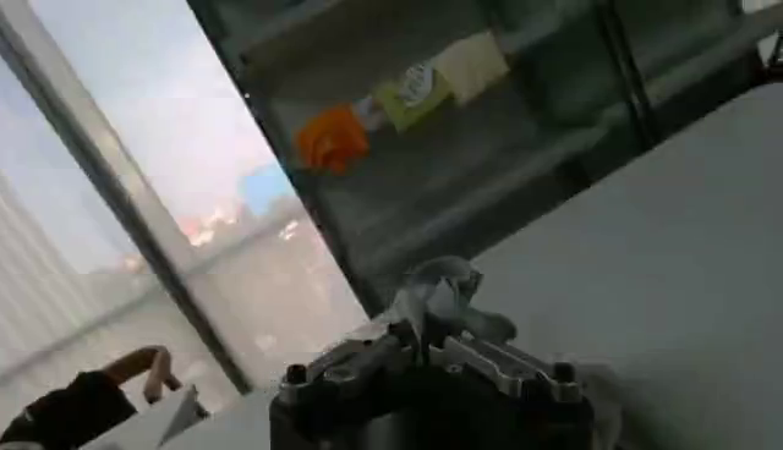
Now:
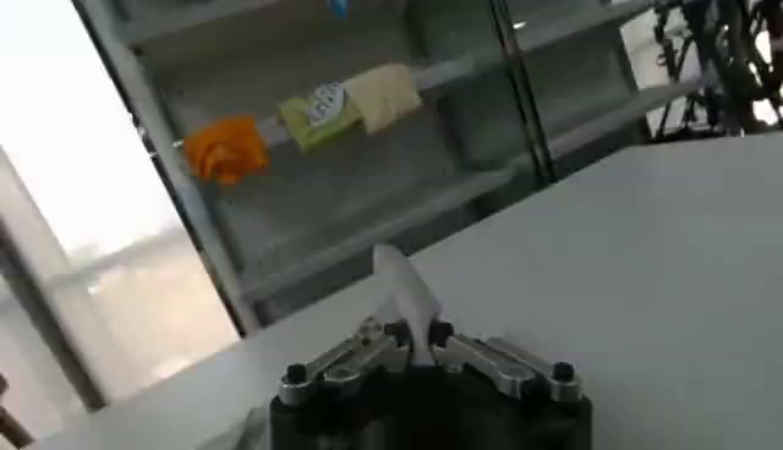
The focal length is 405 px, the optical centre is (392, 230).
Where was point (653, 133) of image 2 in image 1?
[766, 63]
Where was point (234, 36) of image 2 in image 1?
[321, 29]
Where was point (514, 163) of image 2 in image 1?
[607, 116]
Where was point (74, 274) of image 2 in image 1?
[201, 265]
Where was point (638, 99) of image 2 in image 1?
[743, 28]
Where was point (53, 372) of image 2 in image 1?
[198, 347]
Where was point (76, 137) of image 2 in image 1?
[191, 143]
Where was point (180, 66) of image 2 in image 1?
[274, 66]
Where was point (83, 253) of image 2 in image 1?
[207, 248]
